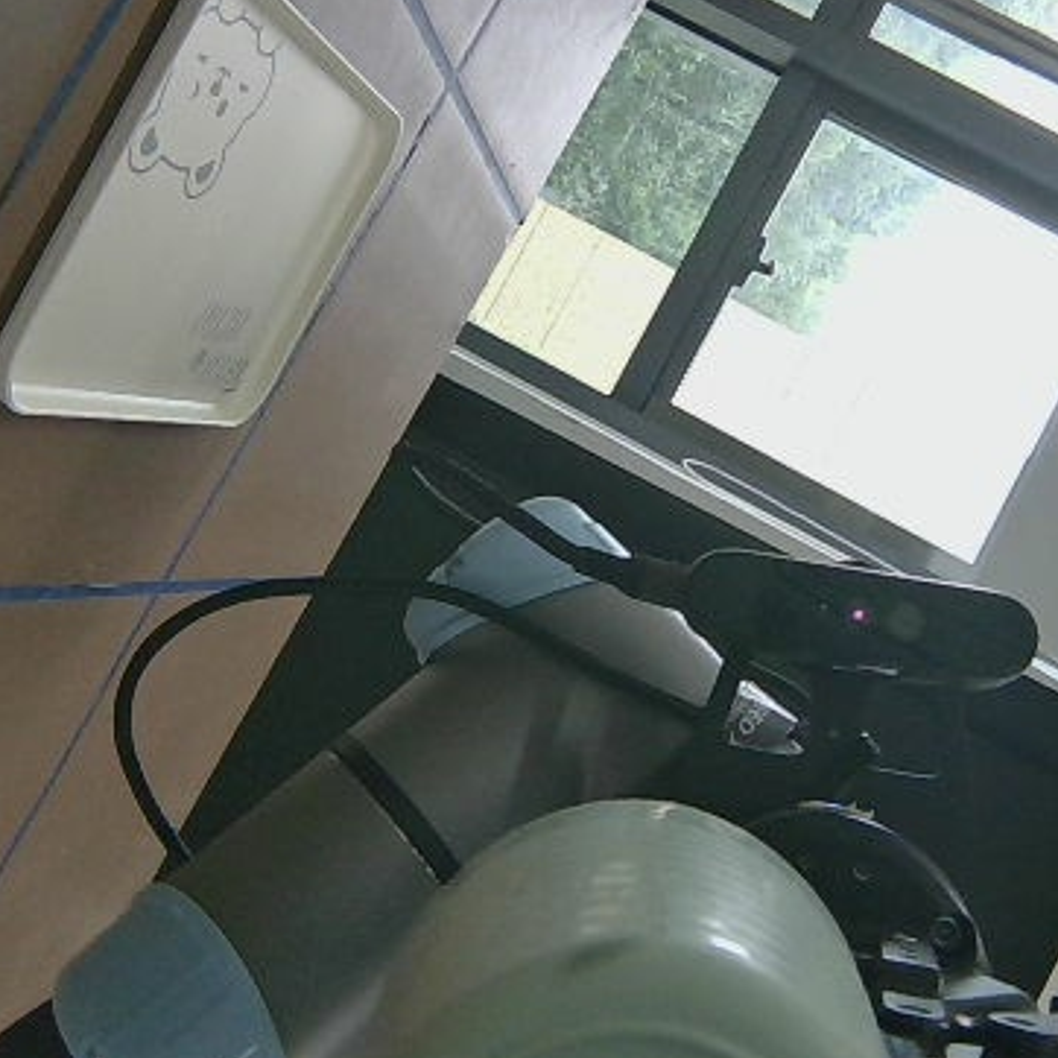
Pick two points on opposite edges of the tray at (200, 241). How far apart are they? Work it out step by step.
Actual size ≈ 22.6 cm
Opposite edges: (108, 417), (314, 30)
Size in the image = √((314 − 108)² + (417 − 30)²) = 438 px
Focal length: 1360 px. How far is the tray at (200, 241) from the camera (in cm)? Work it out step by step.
Depth = focal length × actual size / size in the image = 1360 × 22.6 / 438 = 70.2 cm
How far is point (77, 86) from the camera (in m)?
0.541
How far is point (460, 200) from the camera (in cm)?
109.8
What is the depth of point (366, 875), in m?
0.402
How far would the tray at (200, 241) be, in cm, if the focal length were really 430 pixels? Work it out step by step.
Depth = focal length × actual size / size in the image = 430 × 22.6 / 438 = 22.2 cm
